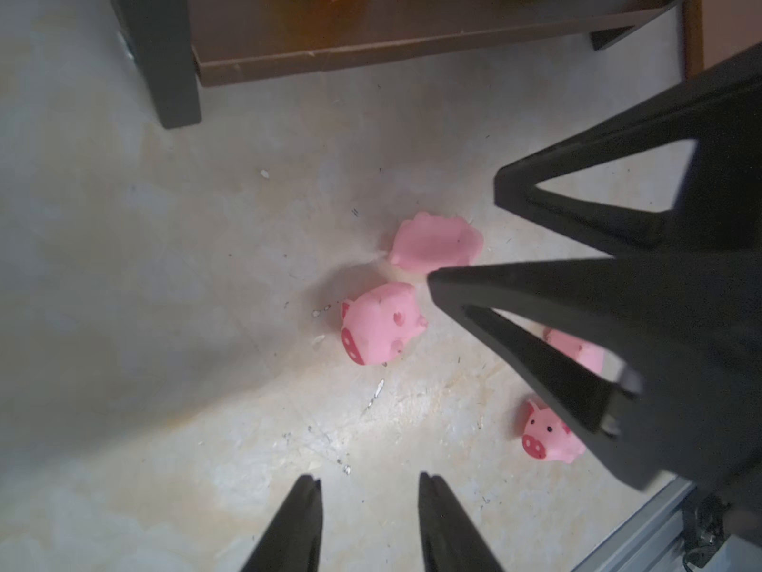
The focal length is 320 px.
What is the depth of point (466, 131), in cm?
18.7
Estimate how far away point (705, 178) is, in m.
0.09
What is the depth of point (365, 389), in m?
0.17
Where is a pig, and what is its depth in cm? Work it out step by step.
Pixel: (383, 318)
Edges: (341, 339), (419, 310)
Span in pixels = sqrt((419 - 341)^2 + (339 - 310)^2) = 83 px
True span: about 3.9 cm
Distance = focal length * true span / span in pixels = 320 * 3.9 / 83 = 15.0 cm
